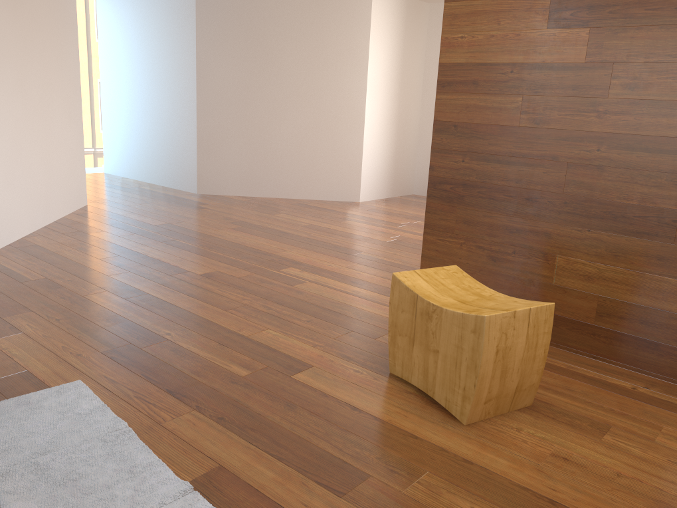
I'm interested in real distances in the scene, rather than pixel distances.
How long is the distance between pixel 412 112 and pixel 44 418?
594 centimetres

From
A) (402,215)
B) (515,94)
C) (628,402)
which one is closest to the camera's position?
(628,402)

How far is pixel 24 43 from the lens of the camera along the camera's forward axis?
428 cm

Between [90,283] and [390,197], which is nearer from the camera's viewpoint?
[90,283]

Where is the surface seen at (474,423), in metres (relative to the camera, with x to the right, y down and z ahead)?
(0.49, 0.61, 2.12)

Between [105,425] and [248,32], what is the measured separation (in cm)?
518

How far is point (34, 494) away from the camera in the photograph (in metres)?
1.62

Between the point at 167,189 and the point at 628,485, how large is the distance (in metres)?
5.97

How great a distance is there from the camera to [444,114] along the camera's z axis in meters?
3.04

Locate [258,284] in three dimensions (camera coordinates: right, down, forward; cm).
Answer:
(-49, 19, 356)

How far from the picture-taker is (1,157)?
401 cm

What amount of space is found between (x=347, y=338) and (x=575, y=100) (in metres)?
1.49

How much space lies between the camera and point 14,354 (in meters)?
2.46

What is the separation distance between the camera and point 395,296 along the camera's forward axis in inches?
94.5

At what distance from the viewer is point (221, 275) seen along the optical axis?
3698 mm

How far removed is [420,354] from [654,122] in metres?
1.36

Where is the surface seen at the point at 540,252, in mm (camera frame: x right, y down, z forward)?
(968, -8, 2825)

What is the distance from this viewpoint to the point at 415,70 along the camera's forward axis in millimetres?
7016

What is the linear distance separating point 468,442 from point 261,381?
2.73 feet

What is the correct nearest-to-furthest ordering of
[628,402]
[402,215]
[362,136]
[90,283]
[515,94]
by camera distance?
[628,402] → [515,94] → [90,283] → [402,215] → [362,136]

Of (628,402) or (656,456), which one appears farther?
(628,402)

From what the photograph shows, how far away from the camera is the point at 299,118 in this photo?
647 cm

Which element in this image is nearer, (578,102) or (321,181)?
(578,102)
